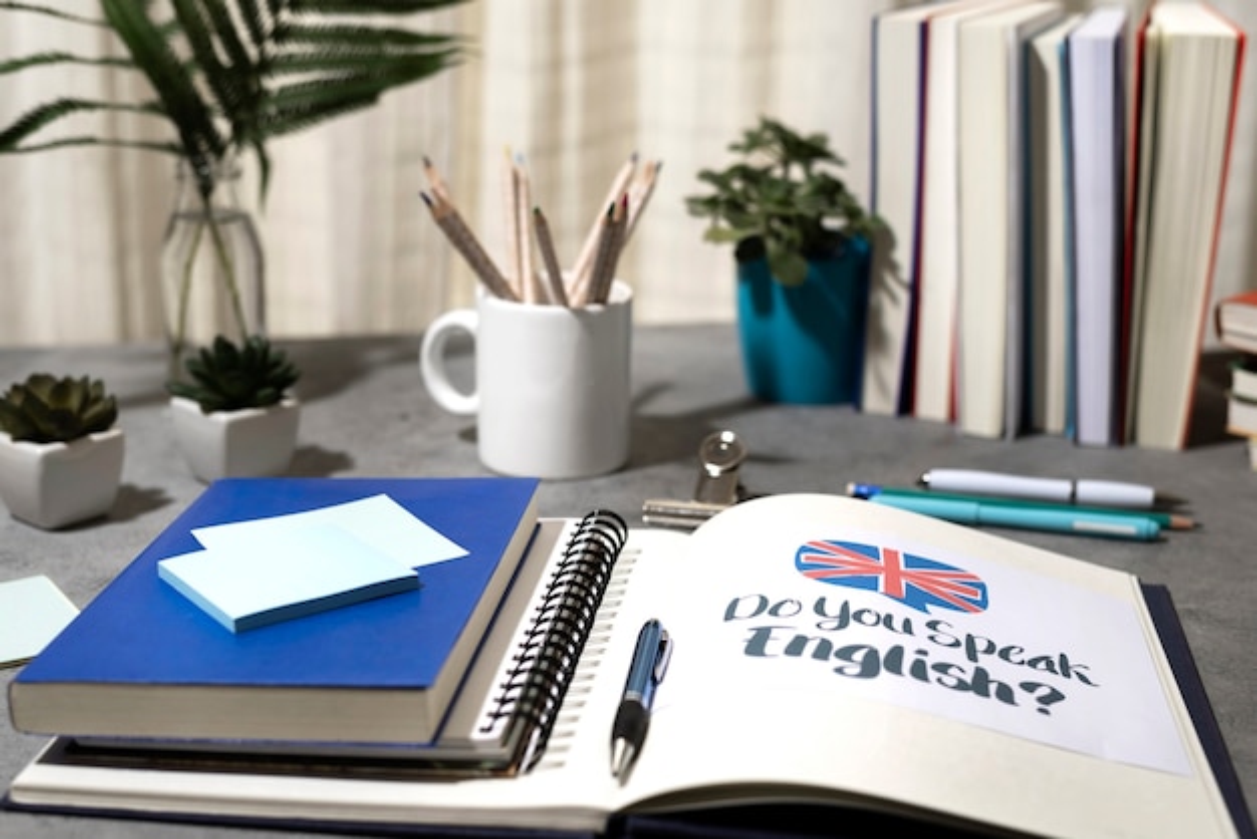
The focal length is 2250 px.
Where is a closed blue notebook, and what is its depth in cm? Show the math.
Location: (284, 659)
Opposite edges: (11, 707), (517, 567)
Size in pixels = √((517 - 11)² + (707 - 567)²) = 525 px
True size ≈ 18.3 cm
Distance = focal length · true size / size in pixels = 2250 · 18.3 / 525 = 78.4 cm
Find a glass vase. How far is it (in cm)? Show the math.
Location: (209, 265)
Opposite edges: (181, 376), (219, 161)
Size in pixels = √((219 - 181)² + (376 - 161)²) = 218 px
True size ≈ 11.4 cm
Distance = focal length · true size / size in pixels = 2250 · 11.4 / 218 = 117.7 cm
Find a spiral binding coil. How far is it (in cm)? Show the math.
Location: (559, 631)
Opposite edges: (521, 761), (609, 510)
Size in pixels = √((609 - 521)² + (761 - 510)²) = 266 px
True size ≈ 9.9 cm
Distance = focal length · true size / size in pixels = 2250 · 9.9 / 266 = 83.7 cm
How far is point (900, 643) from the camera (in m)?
0.822
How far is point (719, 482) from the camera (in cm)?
103.2
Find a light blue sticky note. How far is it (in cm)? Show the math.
Location: (352, 520)
Opposite edges: (193, 530), (466, 550)
Size in pixels = √((466 - 193)² + (550 - 530)²) = 274 px
True size ≈ 10.9 cm
Distance = focal length · true size / size in pixels = 2250 · 10.9 / 274 = 89.5 cm
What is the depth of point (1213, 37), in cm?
108.7
